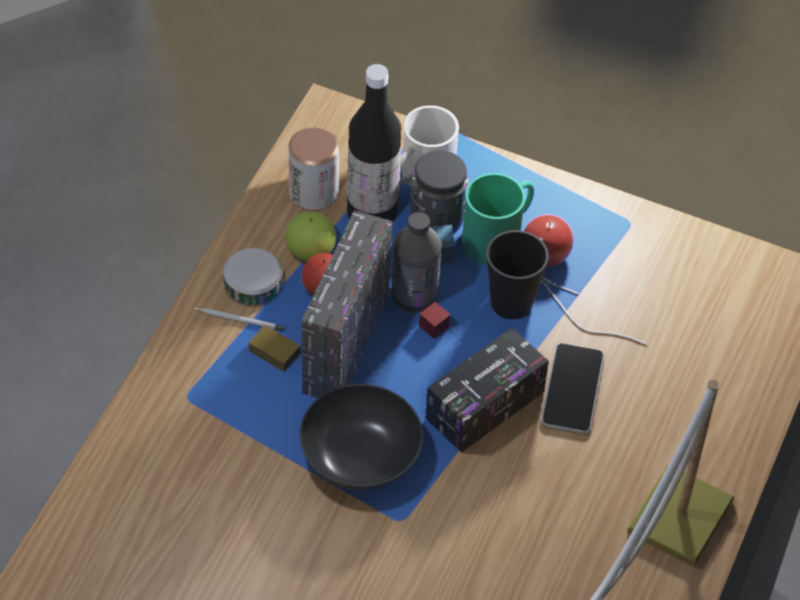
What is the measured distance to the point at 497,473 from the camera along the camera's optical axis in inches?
121.24

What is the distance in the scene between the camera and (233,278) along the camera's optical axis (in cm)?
322.4

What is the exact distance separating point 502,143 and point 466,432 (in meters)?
1.686

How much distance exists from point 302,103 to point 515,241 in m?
0.473

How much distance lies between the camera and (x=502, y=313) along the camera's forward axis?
323.1 centimetres

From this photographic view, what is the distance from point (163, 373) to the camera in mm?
3162

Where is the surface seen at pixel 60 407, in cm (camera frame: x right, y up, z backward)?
(-63.9, -20.2, -423.0)

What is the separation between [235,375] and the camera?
124.55 inches

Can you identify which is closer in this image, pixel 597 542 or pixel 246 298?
pixel 597 542

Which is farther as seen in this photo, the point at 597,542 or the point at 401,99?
the point at 401,99

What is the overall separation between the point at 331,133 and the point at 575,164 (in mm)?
1417

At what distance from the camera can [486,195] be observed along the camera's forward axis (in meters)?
3.298

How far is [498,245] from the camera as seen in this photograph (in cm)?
319.9

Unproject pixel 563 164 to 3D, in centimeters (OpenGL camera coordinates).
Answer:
(33.7, 27.9, -463.7)

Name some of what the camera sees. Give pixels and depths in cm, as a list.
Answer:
- mug [492, 211]: 332.9 cm
- box [486, 389]: 307.0 cm

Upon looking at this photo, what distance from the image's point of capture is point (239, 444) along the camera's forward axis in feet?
10.152

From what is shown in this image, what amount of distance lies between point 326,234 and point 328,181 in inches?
3.85

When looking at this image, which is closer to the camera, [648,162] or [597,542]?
[597,542]
